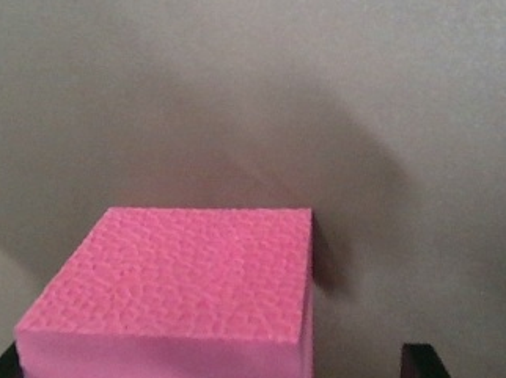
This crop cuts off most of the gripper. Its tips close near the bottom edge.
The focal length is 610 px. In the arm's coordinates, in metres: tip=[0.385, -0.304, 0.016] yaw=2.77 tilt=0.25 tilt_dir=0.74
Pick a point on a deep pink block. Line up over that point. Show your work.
Deep pink block: pixel (167, 341)
Spot straight below the gripper: (226, 374)
Gap right in the picture ≈ -0.004 m
Gap up in the picture ≈ 0.035 m
Picture right, in the arm's axes = (cos(yaw), sin(yaw)) = (cos(2.77), sin(2.77)) = (-0.932, 0.363)
Picture up, in the arm's axes = (-sin(yaw), cos(yaw)) = (-0.363, -0.932)
Move = gap right × picture right + gap up × picture up = -0.004 × (-0.932, 0.363) + 0.035 × (-0.363, -0.932) = (-0.009, -0.034) m
Goal = tip + move = (0.385, -0.304) + (-0.009, -0.034) = (0.376, -0.338) m
Distance to move = √((-0.009)² + (-0.034)²) = 0.035 m
Lined up before moving (within 0.02 m)? 0.035 ≥ 0.02, so no
